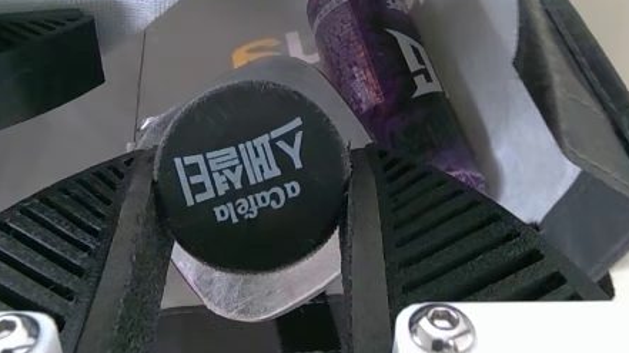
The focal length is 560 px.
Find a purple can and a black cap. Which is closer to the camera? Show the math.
Purple can: at (378, 67), depth ≈ 26.9 cm
Black cap: at (253, 160), depth ≈ 10.7 cm
Comparison: 10.7 < 26.9
Closer: black cap
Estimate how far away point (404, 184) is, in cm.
10.4
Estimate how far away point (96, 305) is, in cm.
7.6
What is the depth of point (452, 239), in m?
0.088
